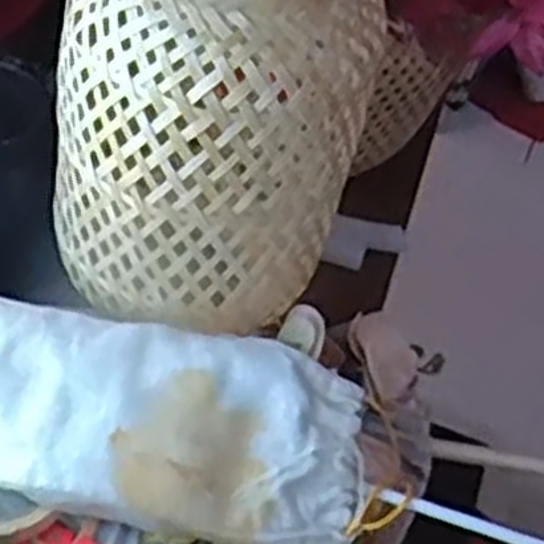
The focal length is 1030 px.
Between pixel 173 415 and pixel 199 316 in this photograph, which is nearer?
pixel 173 415

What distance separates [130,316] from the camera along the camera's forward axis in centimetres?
69.8

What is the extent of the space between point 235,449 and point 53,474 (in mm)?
110

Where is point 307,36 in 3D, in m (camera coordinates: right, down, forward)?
(0.019, -0.129, 0.563)

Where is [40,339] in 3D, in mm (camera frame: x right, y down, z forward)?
(-146, 42, 643)

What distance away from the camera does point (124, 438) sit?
61.8cm

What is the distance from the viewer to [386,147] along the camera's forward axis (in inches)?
34.45

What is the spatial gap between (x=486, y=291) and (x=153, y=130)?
182.7cm

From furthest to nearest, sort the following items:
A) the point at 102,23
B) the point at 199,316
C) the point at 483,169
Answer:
the point at 483,169
the point at 199,316
the point at 102,23

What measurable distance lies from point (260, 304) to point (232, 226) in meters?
0.085

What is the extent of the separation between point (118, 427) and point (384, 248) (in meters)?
0.332

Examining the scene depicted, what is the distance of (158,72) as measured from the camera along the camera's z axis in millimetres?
561

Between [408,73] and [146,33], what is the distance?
0.999ft

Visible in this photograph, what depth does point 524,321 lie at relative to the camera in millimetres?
2329

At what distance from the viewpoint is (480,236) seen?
2.316m

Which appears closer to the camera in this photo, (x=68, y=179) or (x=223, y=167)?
(x=223, y=167)

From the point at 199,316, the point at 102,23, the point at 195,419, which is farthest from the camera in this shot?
the point at 199,316

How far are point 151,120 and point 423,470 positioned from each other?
33.1cm

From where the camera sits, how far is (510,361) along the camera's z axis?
2.336 metres

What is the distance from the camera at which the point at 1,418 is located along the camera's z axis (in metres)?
0.631

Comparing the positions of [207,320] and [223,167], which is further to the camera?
[207,320]

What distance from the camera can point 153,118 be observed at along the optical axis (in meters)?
0.580

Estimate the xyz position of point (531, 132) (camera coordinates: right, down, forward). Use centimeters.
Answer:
(59.3, -32.2, 239.6)
